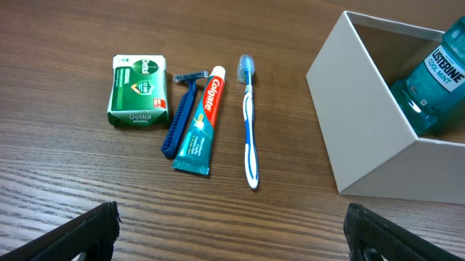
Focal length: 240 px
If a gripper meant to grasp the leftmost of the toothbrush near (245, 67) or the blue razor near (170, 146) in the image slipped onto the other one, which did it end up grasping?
the toothbrush
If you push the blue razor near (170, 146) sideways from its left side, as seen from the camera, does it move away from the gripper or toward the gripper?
toward the gripper
